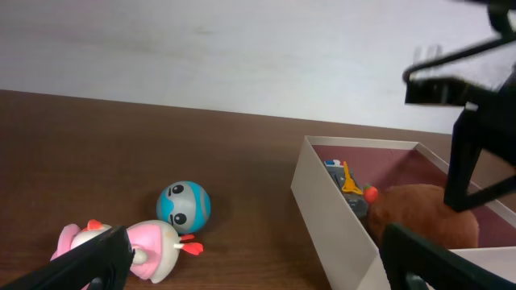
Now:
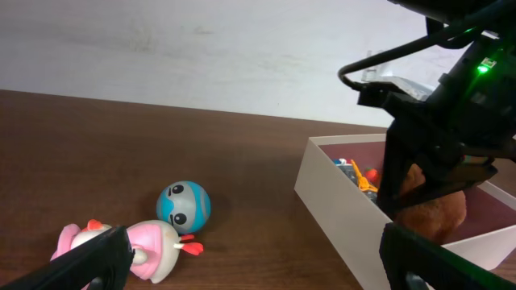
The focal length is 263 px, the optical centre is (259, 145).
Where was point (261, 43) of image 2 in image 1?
[261, 43]
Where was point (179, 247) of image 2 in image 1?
[179, 247]
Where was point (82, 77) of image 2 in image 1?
[82, 77]
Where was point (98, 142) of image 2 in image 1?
[98, 142]
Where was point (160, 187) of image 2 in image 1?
[160, 187]
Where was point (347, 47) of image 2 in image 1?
[346, 47]
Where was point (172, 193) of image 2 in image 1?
[172, 193]
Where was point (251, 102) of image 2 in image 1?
[250, 103]
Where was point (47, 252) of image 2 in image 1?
[47, 252]
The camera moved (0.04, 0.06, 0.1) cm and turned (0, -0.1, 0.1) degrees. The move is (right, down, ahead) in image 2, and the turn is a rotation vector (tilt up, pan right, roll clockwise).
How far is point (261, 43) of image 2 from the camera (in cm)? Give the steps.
Match in image 1: (261, 43)
Lens distortion: small
With the camera's turn undone = (261, 43) rotated by (0, 0.1, -0.1) degrees = (261, 43)
Shift in x = 261 − 261 = 0 px, too small to triangulate
Depth by eye ≈ 55.6 cm
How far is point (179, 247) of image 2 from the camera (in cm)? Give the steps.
Match in image 1: (179, 247)
Lens distortion: small
With the camera's turn undone = (179, 247) rotated by (0, 0.1, -0.1) degrees = (180, 247)
Shift in x = 180 − 179 = 1 px, too small to triangulate
Depth by eye ≈ 24.3 cm
